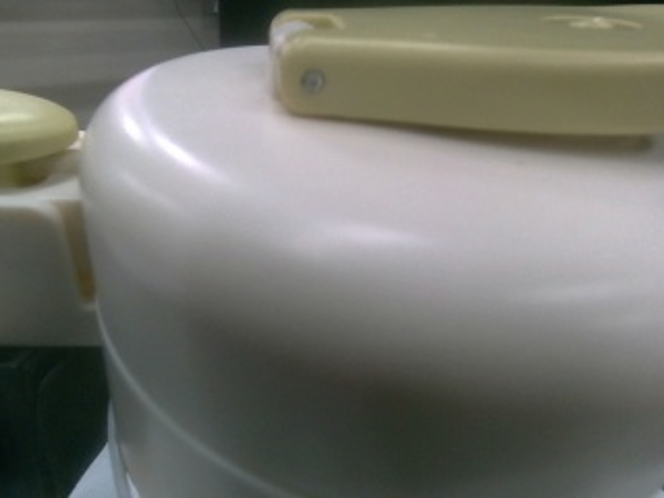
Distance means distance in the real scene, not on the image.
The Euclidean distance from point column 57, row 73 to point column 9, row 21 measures 150 mm.
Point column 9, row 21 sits 1043 mm from the camera.
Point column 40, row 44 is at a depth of 1104 mm.
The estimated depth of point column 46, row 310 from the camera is 58 mm.
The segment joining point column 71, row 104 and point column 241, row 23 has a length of 526 mm.
